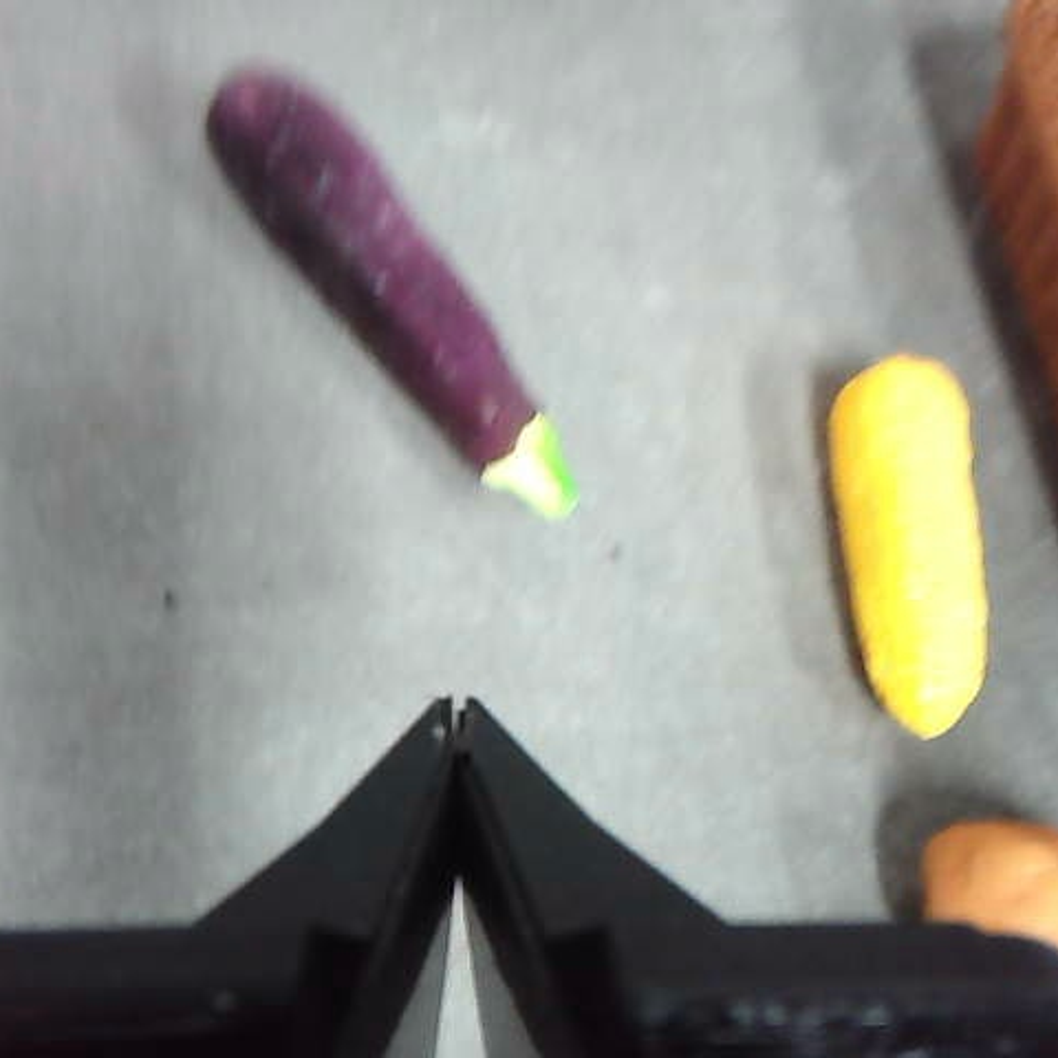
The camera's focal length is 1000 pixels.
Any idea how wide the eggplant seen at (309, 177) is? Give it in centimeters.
I'd estimate 3.6 cm.
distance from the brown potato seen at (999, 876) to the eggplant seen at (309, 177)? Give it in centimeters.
It's about 29.4 cm.
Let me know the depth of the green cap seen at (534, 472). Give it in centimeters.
Roughly 30.6 cm from the viewpoint.
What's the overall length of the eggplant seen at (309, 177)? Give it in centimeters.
Somewhere around 17.0 cm.
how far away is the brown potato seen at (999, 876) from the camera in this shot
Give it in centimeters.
I'd say 29.9 cm.
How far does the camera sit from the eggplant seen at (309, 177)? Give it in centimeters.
The depth is 30.5 cm.
